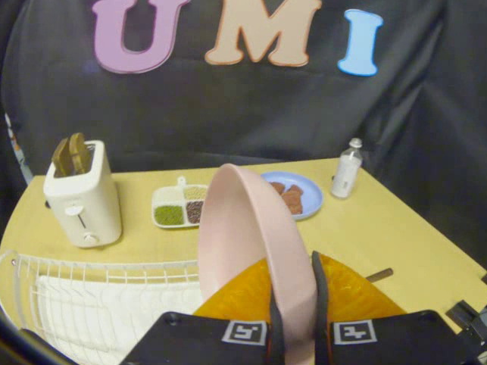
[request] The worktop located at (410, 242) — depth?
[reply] roughly 20.2 inches
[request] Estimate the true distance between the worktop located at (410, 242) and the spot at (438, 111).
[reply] roughly 30.4 inches
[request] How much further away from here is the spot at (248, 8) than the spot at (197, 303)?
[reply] roughly 8.8 inches
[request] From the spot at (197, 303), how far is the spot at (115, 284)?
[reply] roughly 6.3 inches
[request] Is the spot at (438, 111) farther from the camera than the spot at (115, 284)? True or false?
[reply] true
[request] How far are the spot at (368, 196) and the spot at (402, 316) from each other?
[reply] roughly 28.4 inches
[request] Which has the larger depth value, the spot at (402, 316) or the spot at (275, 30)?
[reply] the spot at (275, 30)
